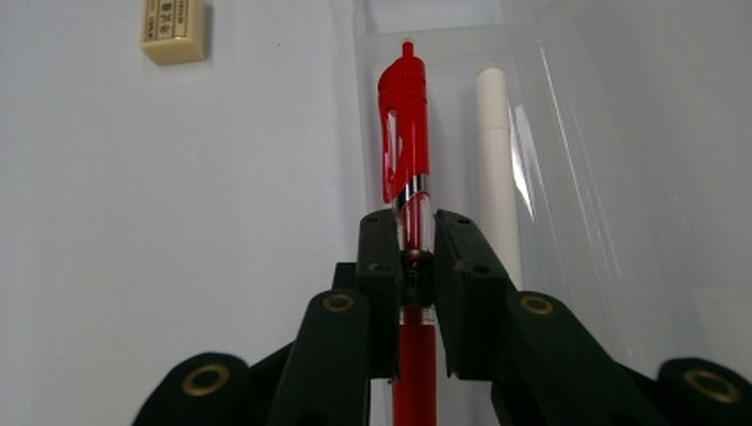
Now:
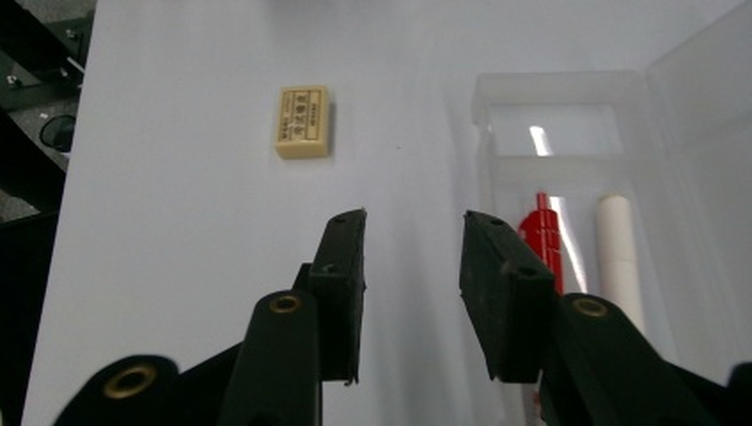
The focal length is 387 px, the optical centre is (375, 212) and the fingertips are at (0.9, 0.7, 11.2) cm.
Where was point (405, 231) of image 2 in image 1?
[287, 144]
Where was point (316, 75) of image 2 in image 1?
out of view
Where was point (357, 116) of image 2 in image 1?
[235, 16]
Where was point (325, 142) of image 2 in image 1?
[199, 43]
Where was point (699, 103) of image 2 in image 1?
out of view
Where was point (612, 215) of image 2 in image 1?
[487, 87]
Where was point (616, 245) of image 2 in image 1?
[490, 115]
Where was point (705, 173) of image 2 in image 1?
[572, 34]
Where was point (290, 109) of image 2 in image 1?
[156, 7]
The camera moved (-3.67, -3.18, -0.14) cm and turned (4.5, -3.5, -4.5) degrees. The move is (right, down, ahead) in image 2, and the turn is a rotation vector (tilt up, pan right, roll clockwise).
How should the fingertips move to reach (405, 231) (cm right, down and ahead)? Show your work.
In image 1: (287, 144)
Lens distortion: small
With the camera's turn undone = (287, 144) rotated by (-4.5, 3.5, 4.5) degrees = (317, 170)
Parallax in x = 317 − 405 = -88 px
Pixels from centre = 317 − 375 = -58 px
Depth = (focal length × move right − pixels from centre × move ahead) / parallax = (387 × (-3.67) − (-58) × (-0.14)) / (-88) = (-1420.29 − 8.12) / (-88) = -1428.41 / (-88) = 16.2 cm
Right of the camera = (x − centre x) × depth / focal length = (405 − 375) × 16.2 / 387 = 1.3 cm
Down from the camera = (y − centre y) × depth / focal length = (231 − 212) × 16.2 / 387 = 0.8 cm
From the fingertips = (right, down, depth) − fingertips = (1.3, 0.8, 16.2) − (0.9, 0.7, 11.2) = (0.4, 0.1, 5.0) cm
Is that point where the fingertips would close? no
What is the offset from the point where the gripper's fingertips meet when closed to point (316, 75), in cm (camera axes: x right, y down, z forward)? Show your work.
In image 1: out of view, so can't triangulate
Depth ≈ 20.1 cm
Right of the camera = (x − centre x) × depth / focal length = (316 − 375) × 20.1 / 387 = -3.1 cm
Down from the camera = (y − centre y) × depth / focal length = (75 − 212) × 20.1 / 387 = -7.1 cm
From the fingertips = (right, down, depth) − fingertips = (-3.1, -7.1, 20.1) − (0.9, 0.7, 11.2) = (-4.0, -7.8, 8.9) cm
Is that point where the fingertips would close? no
